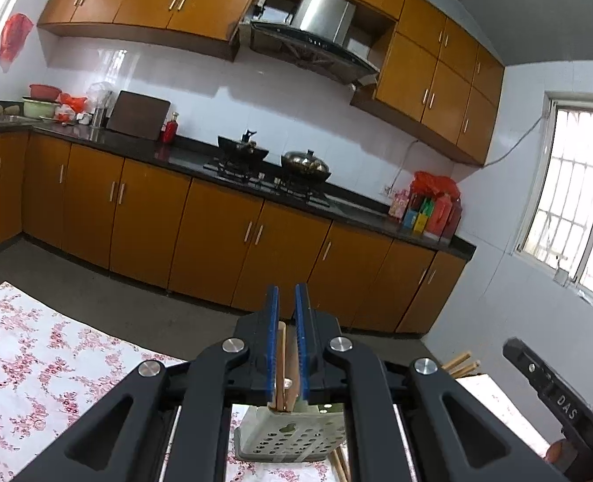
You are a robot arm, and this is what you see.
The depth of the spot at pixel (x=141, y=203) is 122.5 cm.
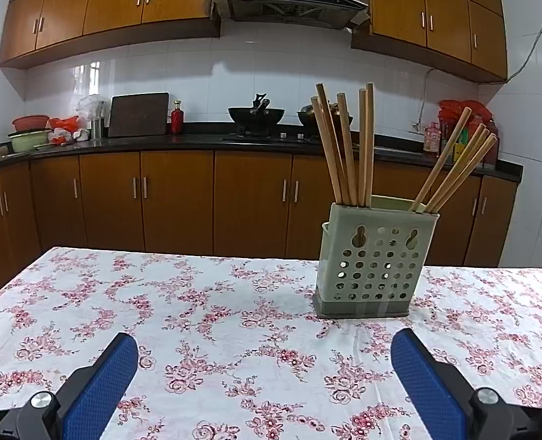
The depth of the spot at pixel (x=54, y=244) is 152.0 cm.
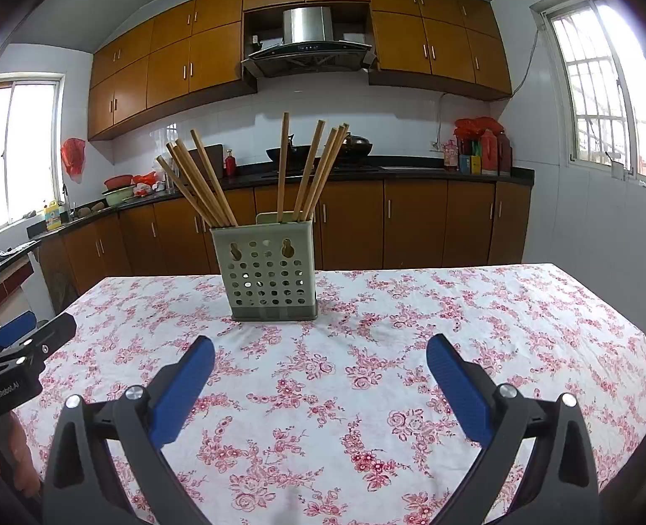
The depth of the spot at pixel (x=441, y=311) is 36.2 cm.
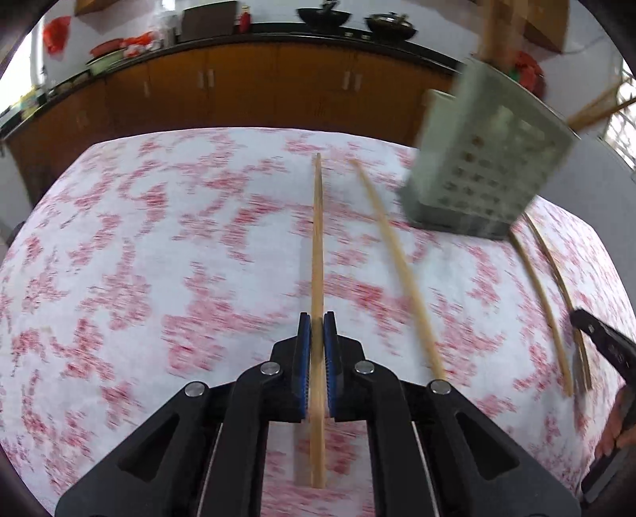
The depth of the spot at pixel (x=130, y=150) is 23.2 cm.
